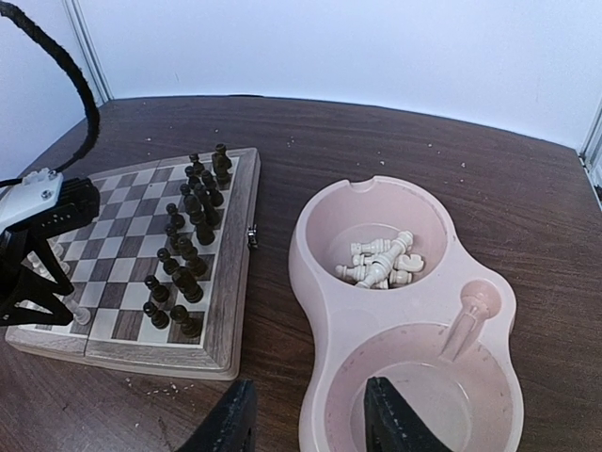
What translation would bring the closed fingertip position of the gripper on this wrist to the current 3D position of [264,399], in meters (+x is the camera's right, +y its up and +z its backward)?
(-0.033, -0.082, -0.128)

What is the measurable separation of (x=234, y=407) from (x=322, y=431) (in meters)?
0.12

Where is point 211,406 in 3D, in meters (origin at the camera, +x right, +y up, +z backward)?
(-0.075, -0.145, -0.218)

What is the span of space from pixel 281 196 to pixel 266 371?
8.09 inches

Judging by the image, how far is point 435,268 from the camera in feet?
0.75

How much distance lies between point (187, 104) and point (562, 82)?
27.95 inches

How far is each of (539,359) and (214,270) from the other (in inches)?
11.96

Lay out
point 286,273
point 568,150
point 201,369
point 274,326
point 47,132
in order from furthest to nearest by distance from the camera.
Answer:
point 47,132, point 568,150, point 286,273, point 274,326, point 201,369

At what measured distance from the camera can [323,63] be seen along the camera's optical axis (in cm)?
52.6

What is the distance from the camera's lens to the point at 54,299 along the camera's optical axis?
19.5 cm

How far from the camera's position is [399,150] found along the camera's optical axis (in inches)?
16.62

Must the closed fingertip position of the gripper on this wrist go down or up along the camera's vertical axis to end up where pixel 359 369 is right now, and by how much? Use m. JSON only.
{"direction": "down", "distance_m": 0.046}

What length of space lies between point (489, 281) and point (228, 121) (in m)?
0.47

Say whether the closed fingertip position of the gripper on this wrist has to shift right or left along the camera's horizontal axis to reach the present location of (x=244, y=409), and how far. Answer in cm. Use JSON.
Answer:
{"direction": "left", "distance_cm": 1.9}

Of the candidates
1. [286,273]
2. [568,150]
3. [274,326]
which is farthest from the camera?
[568,150]

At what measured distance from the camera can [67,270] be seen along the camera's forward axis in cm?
28.9

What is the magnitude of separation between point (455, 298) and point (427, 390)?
72mm

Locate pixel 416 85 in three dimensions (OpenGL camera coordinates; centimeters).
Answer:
(19.0, 23.7, -49.1)

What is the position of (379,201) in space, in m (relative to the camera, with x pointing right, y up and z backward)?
(0.073, 0.022, -0.311)

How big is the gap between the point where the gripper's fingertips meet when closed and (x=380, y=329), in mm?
121

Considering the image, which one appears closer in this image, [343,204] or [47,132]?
[343,204]

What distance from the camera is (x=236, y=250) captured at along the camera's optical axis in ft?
0.97

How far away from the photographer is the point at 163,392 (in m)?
0.23

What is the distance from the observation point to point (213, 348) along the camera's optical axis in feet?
0.75

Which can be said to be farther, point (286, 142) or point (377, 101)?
point (377, 101)

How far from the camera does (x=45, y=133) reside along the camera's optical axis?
0.62 metres

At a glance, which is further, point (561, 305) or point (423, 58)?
point (423, 58)
